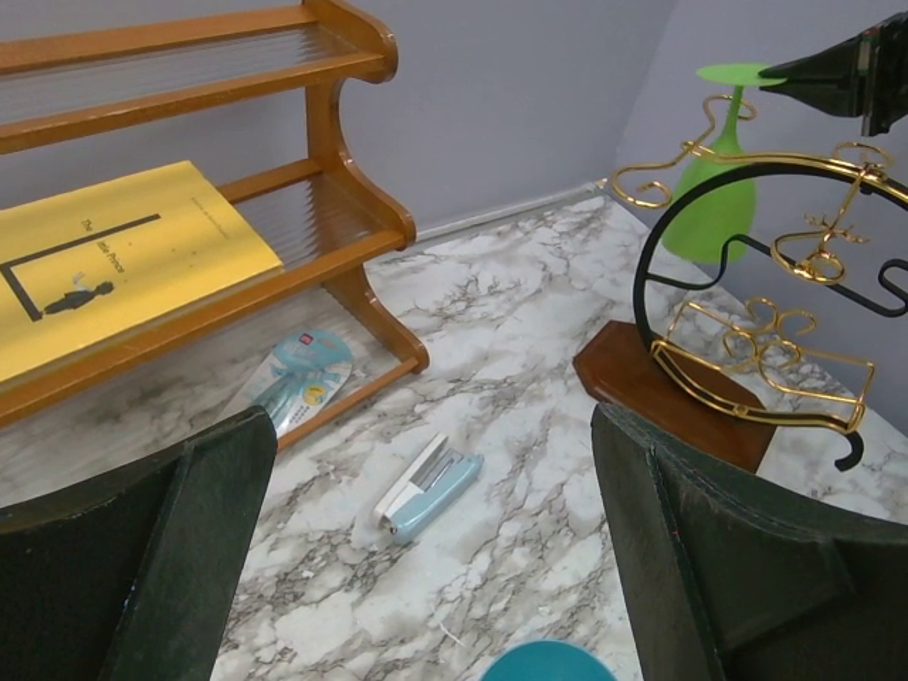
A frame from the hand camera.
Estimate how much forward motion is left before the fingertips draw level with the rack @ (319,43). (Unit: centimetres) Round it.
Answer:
36 centimeters
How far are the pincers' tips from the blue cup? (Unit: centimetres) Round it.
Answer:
20 centimeters
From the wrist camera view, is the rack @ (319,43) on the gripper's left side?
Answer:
Yep
